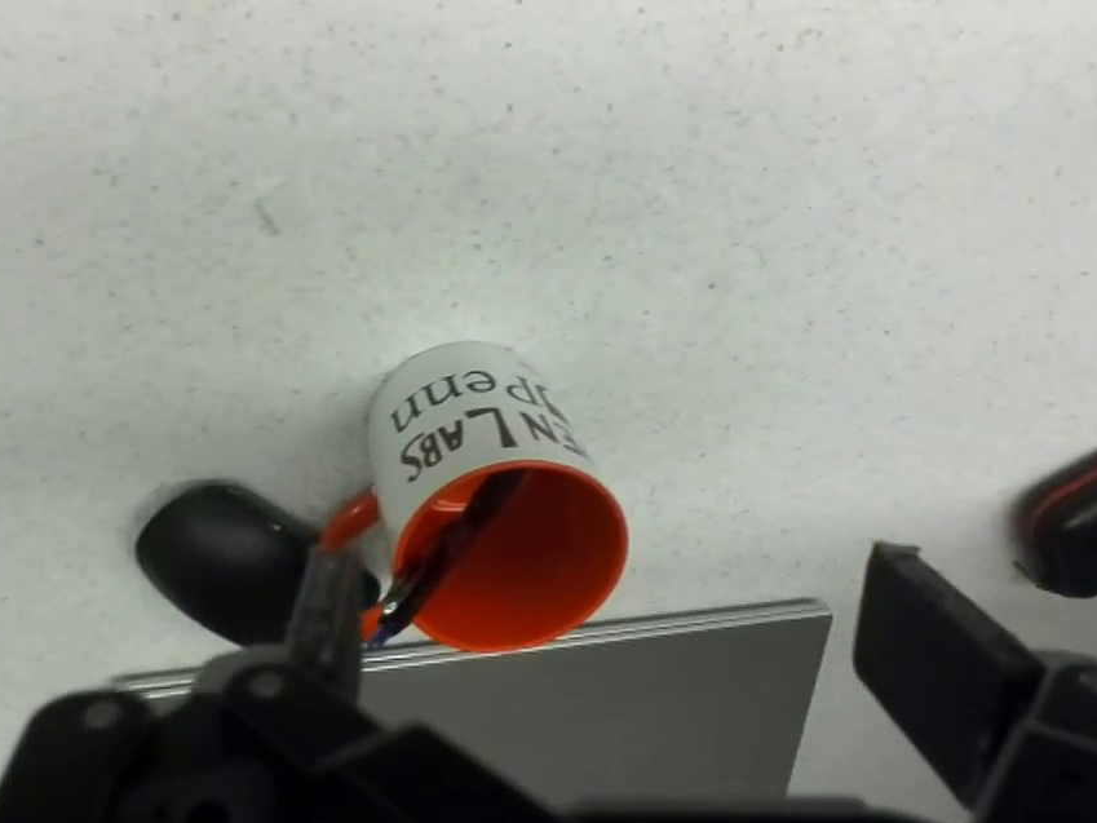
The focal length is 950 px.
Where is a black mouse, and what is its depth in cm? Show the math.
Pixel: (226, 544)
Edges: (193, 619), (261, 496)
Span in pixels = sqrt((261 - 193)^2 + (619 - 496)^2) = 141 px
Physical span ≈ 6.3 cm
Distance from the camera = focal length * physical span / span in pixels = 950 * 6.3 / 141 = 42.4 cm
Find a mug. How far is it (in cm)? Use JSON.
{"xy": [467, 421], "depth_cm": 33.4}
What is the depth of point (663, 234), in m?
0.381
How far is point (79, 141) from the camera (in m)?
0.330
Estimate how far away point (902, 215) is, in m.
0.391
